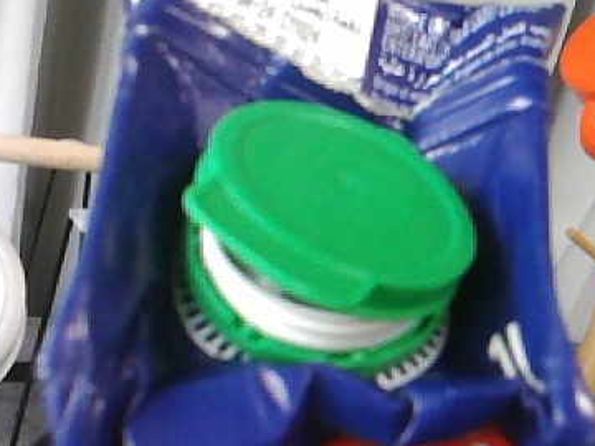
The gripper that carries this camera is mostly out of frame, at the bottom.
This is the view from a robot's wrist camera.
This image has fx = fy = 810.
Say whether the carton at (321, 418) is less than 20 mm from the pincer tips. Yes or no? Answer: no
